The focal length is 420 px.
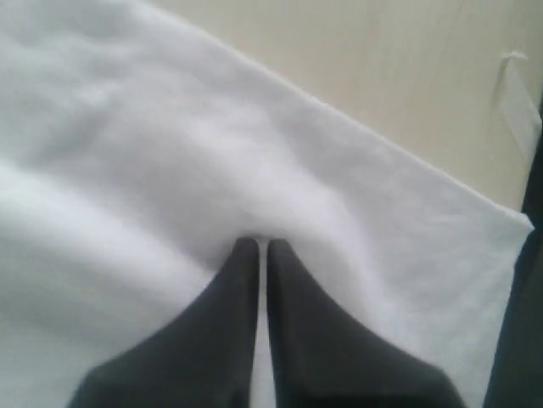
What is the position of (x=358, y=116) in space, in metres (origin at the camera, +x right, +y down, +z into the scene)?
(0.032, -0.025, 0.151)

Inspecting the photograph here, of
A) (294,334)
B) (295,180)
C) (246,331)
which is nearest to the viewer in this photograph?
(294,334)

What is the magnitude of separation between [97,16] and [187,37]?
0.023m

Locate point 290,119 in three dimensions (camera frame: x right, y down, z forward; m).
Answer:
(0.007, -0.021, 0.132)

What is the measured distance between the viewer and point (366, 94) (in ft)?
0.497

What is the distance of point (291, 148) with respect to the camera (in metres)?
0.134

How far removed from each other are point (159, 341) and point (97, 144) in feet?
0.187

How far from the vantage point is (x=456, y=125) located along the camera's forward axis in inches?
6.94

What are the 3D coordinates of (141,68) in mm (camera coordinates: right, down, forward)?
(-34, -31, 111)

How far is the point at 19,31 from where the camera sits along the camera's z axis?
0.099m

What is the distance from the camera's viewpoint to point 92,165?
10.8 centimetres

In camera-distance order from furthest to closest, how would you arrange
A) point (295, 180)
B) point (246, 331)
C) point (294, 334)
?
point (295, 180), point (246, 331), point (294, 334)

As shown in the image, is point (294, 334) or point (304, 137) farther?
point (304, 137)

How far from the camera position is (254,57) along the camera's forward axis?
12.9 cm

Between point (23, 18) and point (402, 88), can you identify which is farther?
point (402, 88)

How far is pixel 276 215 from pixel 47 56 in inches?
2.90

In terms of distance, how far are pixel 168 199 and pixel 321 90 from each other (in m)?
0.064

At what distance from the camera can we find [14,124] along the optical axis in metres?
0.100

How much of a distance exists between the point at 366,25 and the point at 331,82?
0.025m

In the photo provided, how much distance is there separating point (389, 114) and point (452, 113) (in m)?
0.035

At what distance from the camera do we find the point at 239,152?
0.406 feet

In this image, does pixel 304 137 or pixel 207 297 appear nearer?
pixel 207 297

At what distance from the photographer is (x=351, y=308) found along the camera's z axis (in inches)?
5.67
